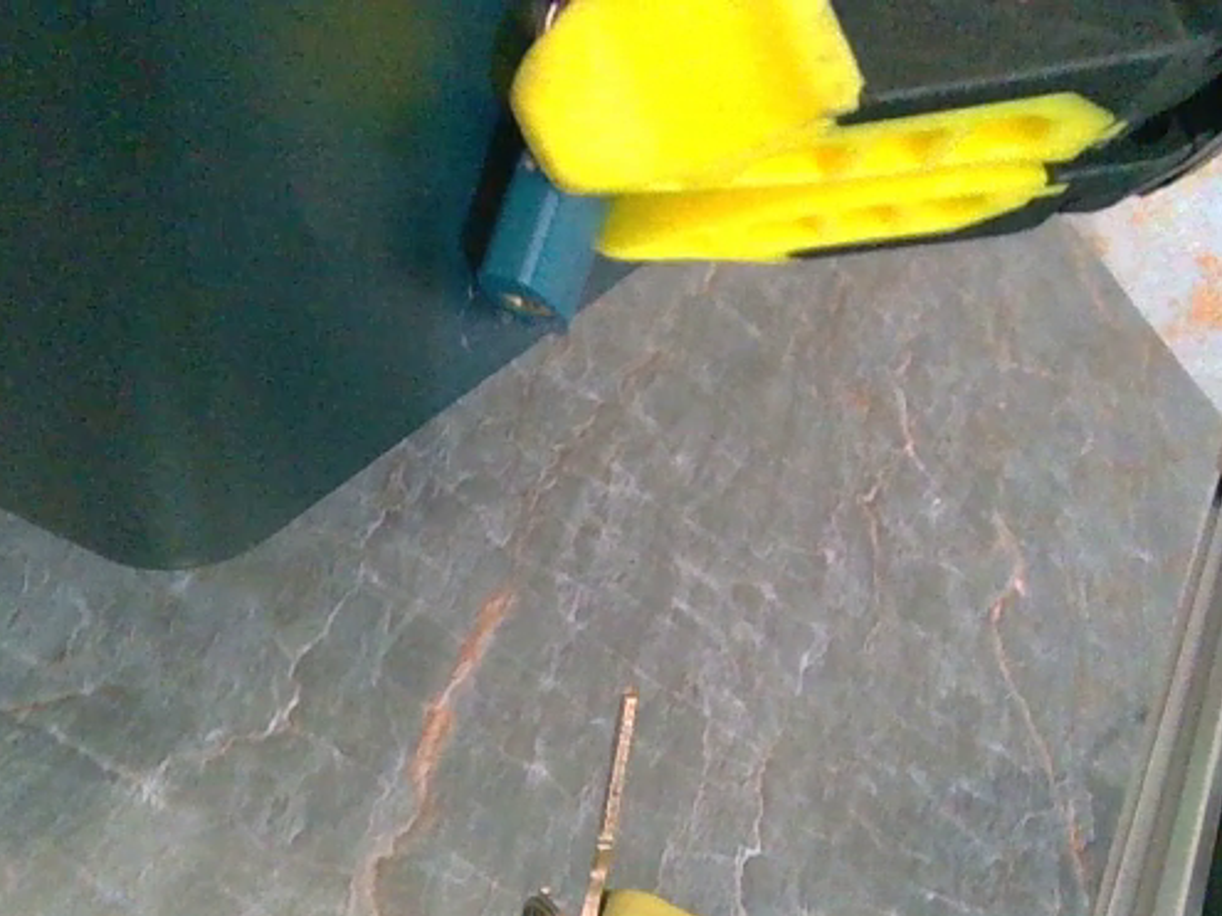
Tell me the width of the padlock at (527, 248) in the real world. Measure in centimeters. Tell me briefly.
1.4 cm wide.
Nearer to camera: the rail at (1198, 818), or the padlock at (527, 248)? Tell me briefly.
Looks like the padlock.
